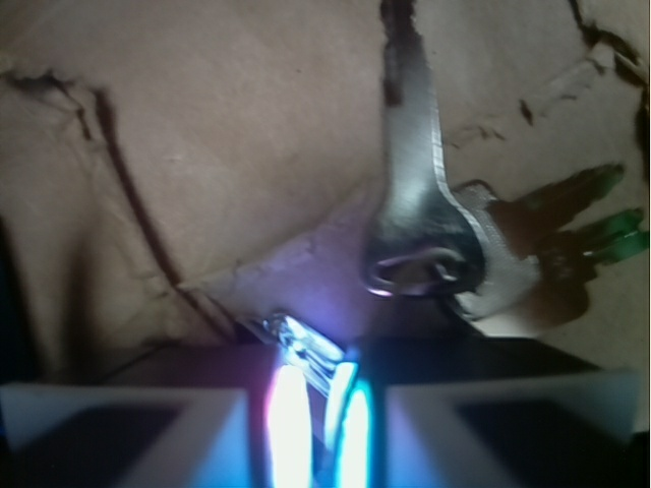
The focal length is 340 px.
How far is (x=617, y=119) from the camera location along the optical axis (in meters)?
0.065

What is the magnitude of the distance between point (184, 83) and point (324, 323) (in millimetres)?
50

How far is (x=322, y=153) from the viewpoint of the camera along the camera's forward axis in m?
0.061

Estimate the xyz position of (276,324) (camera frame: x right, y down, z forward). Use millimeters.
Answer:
(-6, 14, 63)

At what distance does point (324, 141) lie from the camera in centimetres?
6.1

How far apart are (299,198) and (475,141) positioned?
0.036 metres

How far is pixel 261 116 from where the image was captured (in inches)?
2.32

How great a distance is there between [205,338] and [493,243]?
5.8 centimetres

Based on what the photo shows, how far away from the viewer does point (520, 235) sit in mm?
66

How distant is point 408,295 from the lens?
0.065 metres

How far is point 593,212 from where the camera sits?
0.067 metres

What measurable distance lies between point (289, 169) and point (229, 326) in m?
0.031

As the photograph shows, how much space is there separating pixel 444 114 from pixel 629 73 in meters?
0.046

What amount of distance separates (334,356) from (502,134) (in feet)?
0.179

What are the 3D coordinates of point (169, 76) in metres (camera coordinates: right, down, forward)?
(-0.024, -0.030, 0.056)

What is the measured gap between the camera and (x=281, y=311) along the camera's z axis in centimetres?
6.3

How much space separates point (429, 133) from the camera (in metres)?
0.062

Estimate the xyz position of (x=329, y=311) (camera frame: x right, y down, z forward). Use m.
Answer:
(0.004, 0.012, 0.064)
